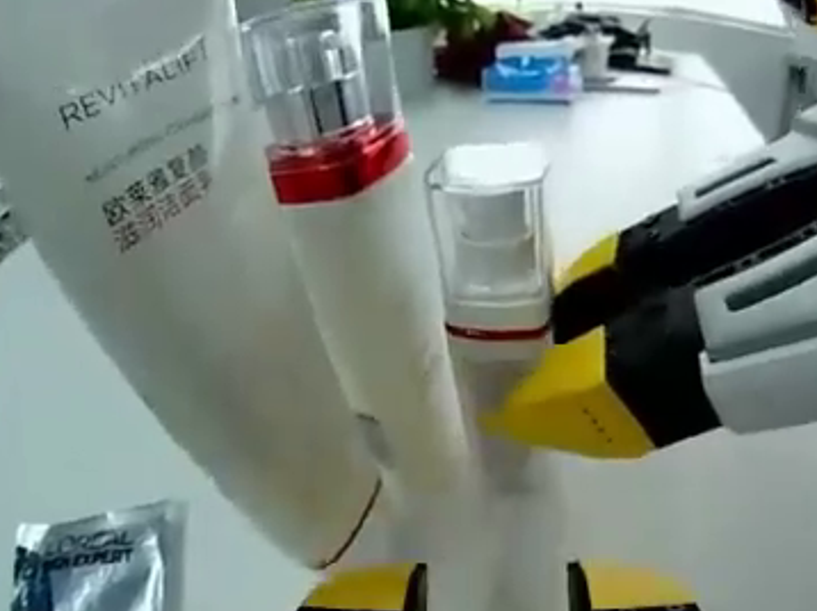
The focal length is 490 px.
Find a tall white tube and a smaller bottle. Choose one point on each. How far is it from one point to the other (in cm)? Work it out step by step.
Tall white tube: at (149, 76), depth: about 5.3 cm
Smaller bottle: at (484, 185), depth: about 9.8 cm
Difference across the image: about 5.4 cm
Depth difference = 9.8 - 5.3 = 4.5 cm
Total distance = sqrt(difference across the image^2 + depth difference^2) = sqrt(5.4^2 + 4.5^2) = 7.0 cm
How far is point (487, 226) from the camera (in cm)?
10.2
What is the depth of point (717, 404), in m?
0.085
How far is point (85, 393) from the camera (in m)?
0.241
